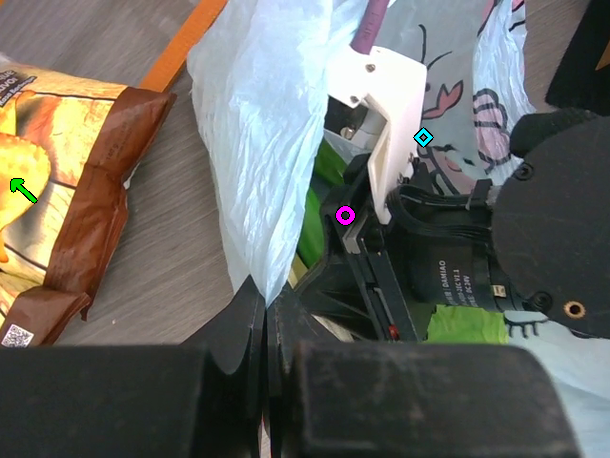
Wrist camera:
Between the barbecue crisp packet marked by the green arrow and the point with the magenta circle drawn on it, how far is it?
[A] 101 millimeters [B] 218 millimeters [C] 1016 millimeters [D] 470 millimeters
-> B
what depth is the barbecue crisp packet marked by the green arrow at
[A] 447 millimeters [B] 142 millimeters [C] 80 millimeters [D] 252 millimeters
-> D
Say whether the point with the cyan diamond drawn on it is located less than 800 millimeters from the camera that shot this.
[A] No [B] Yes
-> B
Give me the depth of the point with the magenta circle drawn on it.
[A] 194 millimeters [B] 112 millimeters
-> A
